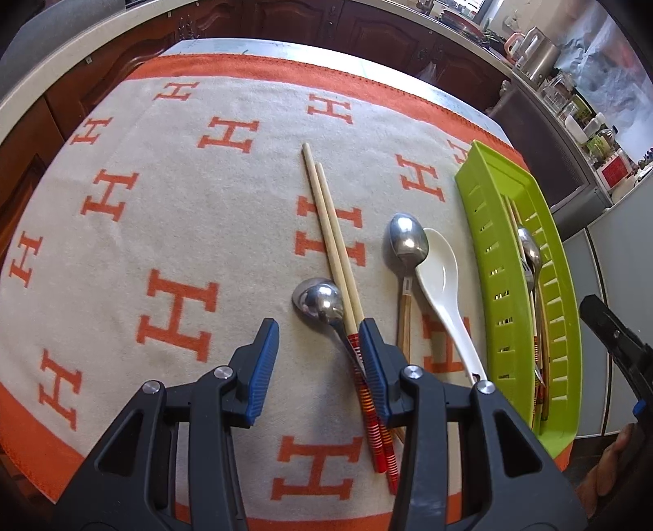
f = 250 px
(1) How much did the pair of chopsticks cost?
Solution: I can't tell what the chopsticks cost from a photo.
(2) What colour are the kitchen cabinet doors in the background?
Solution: Dark reddish brown
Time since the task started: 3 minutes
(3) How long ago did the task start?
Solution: The task started 3 minutes ago.
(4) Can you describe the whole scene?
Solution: A round table in a kitchen is covered with a cream cloth that has an orange border and a repeated letter H pattern. Chopsticks, metal spoons and a white spoon lie on it beside a slotted basket holding more utensils. Black gripper jaws reach in from the bottom, and cabinets and a cluttered counter are behind.
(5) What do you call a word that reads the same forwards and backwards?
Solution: A word that reads the same both ways is called a palindrome.
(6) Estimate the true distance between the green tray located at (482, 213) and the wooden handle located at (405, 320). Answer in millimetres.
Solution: 125 mm
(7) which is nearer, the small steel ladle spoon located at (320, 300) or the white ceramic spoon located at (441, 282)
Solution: the small steel ladle spoon
